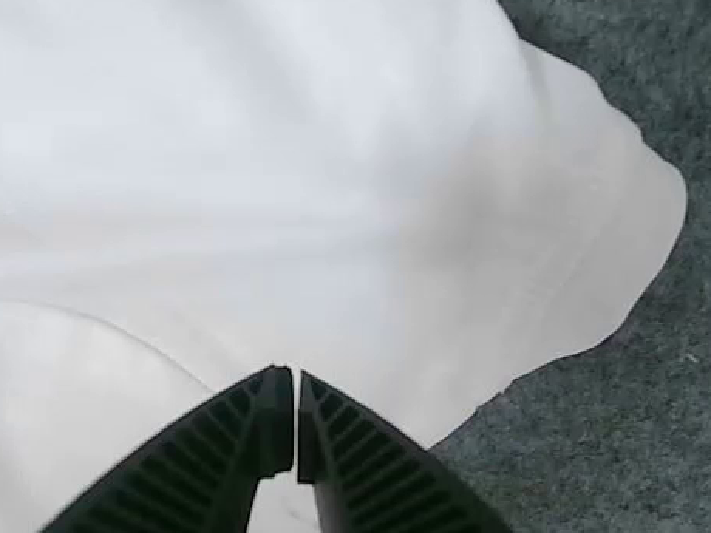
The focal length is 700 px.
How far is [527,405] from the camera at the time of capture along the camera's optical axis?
201 mm

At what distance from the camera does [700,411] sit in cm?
20.9

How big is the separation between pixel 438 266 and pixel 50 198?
10.0 centimetres

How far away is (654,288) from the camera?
0.640 ft

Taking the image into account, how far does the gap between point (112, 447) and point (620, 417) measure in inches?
5.73

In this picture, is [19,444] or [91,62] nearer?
[91,62]

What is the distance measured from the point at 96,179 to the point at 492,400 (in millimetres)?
122

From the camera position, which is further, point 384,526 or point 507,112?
point 507,112

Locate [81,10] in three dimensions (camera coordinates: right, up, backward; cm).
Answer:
(-6.3, 5.9, -15.9)

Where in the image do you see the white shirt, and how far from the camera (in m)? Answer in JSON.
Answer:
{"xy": [139, 133], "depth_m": 0.168}

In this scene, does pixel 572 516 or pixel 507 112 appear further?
pixel 572 516

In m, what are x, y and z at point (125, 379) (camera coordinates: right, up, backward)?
(-0.061, -0.030, -0.185)

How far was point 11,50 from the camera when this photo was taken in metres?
0.160

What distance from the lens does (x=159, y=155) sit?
17.0cm

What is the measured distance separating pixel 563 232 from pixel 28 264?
0.138 metres

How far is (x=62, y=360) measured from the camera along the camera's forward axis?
0.595 feet

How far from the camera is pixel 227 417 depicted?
0.116m

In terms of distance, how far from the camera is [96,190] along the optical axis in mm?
171
